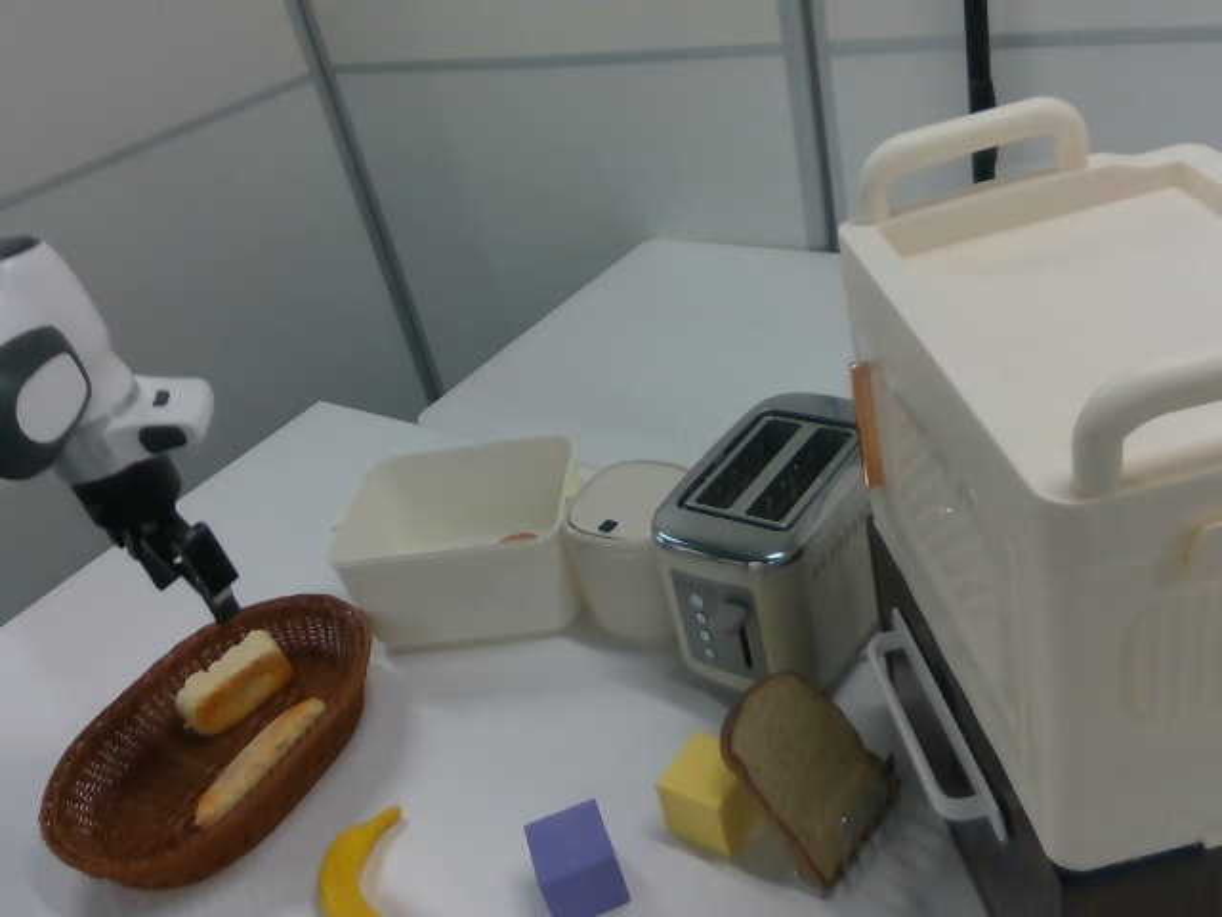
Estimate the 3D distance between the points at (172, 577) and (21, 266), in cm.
34.7
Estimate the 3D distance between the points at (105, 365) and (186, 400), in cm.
6.3
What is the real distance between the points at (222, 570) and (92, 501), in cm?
11.4
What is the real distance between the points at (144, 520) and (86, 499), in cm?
4.5
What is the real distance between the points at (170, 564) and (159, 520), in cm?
4.2
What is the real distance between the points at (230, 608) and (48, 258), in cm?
32.3
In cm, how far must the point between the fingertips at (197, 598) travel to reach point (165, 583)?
4.3
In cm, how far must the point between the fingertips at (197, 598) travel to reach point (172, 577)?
4.4
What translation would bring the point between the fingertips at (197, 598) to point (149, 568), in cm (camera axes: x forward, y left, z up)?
0.5, 4.4, 2.6
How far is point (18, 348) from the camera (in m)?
0.77
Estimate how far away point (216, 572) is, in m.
0.96
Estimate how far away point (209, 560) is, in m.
0.93
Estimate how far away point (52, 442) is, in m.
0.78
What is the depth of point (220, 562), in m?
0.94
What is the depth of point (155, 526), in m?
0.93
